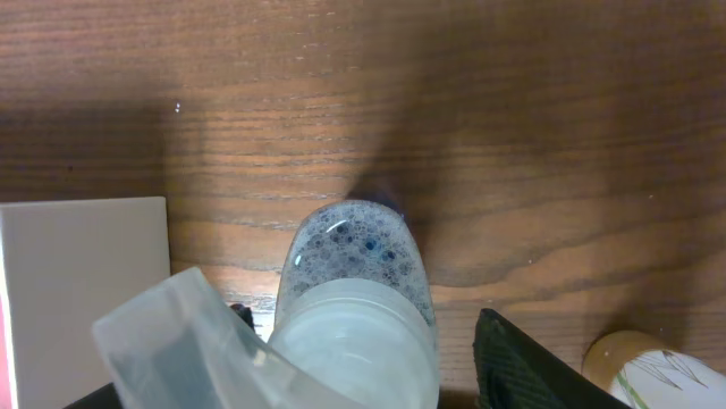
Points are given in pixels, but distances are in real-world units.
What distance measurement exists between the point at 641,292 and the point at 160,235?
0.861 ft

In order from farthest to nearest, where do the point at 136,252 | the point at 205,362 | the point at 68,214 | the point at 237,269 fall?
1. the point at 237,269
2. the point at 136,252
3. the point at 68,214
4. the point at 205,362

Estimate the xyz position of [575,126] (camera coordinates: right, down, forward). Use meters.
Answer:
(0.113, -0.040, 0.192)

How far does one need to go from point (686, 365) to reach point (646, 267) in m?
0.053

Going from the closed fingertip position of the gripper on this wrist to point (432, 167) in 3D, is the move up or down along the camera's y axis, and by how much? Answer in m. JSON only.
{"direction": "up", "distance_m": 0.054}

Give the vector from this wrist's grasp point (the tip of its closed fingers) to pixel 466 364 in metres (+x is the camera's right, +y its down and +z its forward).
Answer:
(0.059, 0.054, 0.107)

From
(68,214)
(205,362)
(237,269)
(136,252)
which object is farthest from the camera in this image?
(237,269)

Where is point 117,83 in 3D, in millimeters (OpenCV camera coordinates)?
(-141, -69, 212)

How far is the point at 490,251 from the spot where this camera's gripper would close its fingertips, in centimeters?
12.6

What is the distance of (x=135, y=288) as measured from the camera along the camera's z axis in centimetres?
18.3

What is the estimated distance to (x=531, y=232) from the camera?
0.196m

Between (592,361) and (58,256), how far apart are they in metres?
0.251

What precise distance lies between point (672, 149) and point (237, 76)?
23.5 centimetres

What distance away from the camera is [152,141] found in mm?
212

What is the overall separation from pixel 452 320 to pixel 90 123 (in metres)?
0.238

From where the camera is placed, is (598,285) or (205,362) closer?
(205,362)

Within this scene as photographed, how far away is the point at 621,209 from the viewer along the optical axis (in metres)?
0.192

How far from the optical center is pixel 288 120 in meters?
0.205

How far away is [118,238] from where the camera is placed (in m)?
0.173

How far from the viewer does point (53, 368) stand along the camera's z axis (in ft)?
0.449

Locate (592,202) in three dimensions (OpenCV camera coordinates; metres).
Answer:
(0.123, 0.000, 0.193)

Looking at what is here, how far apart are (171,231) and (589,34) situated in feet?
0.828

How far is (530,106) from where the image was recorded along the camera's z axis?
7.61 inches

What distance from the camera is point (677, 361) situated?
15.7 cm

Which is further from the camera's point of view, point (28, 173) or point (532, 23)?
point (28, 173)

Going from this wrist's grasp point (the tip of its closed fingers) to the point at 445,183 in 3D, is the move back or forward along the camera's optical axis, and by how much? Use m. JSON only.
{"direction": "forward", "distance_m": 0.104}

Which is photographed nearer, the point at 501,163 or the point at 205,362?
the point at 205,362
